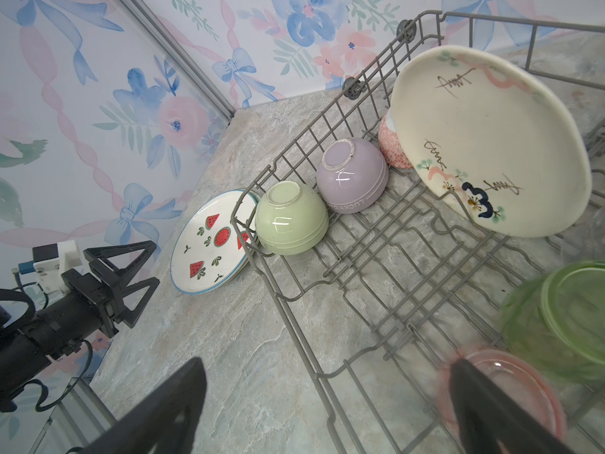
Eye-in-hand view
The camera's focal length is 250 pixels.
Which vertical direction in the frame gets the green tumbler @ 589,318 over to the leaning cream floral plate @ 491,137?
up
To get the green bowl @ 290,218 over to the pink tumbler @ 506,389, would it have to go right or left in the image?
right
The green tumbler @ 589,318 stays put; if you carried the green bowl @ 290,218 there, would you move it right or left across the image?
right
